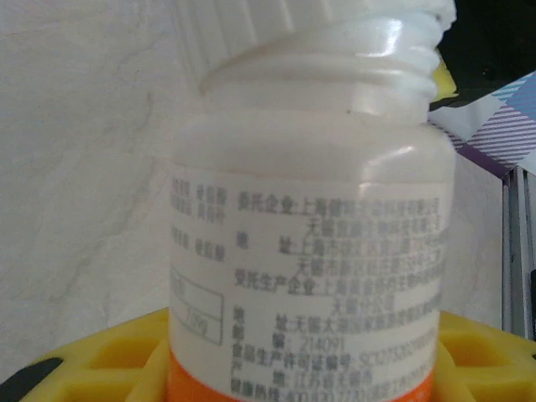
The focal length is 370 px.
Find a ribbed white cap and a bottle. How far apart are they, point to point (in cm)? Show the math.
Ribbed white cap: pixel (236, 3), depth ≈ 5.1 cm
Bottle: pixel (312, 174), depth ≈ 4.7 cm
Offset across the image ≈ 2.6 cm
Depth offset = 5.1 - 4.7 = 0.4 cm
Distance = sqrt(offset across the image^2 + depth offset^2) = sqrt(2.6^2 + 0.4^2) = 2.6 cm
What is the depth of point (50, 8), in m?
0.441
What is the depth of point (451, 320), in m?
0.073
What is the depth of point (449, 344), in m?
0.069
